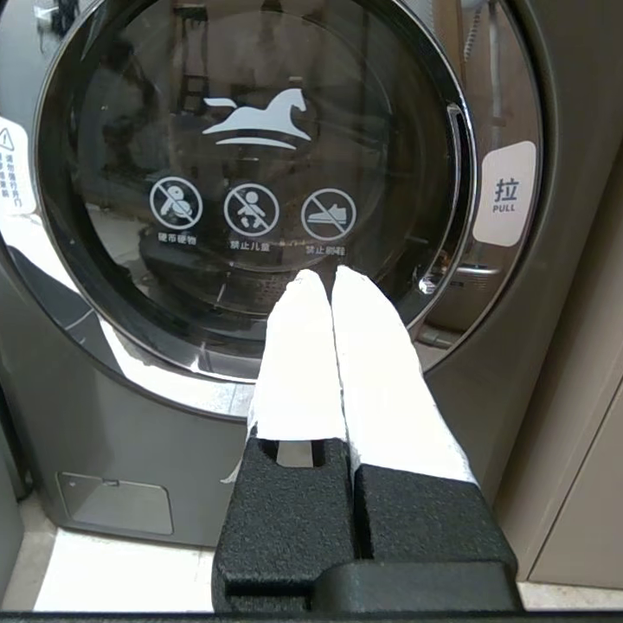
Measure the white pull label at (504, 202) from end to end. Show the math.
Actual size ~ 9.4 cm
Opposite edges: (499, 244), (512, 144)
Size in pixels = sqrt((512 - 499)**2 + (244 - 144)**2) = 101 px
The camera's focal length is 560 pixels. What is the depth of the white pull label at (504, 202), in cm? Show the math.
Distance = focal length * actual size / size in pixels = 560 * 9.4 / 101 = 52.1 cm
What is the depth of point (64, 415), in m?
0.735
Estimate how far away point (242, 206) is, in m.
0.551
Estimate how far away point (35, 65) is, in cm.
49.0
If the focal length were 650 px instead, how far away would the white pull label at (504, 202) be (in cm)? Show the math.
Distance = focal length * actual size / size in pixels = 650 * 9.4 / 101 = 60.5 cm
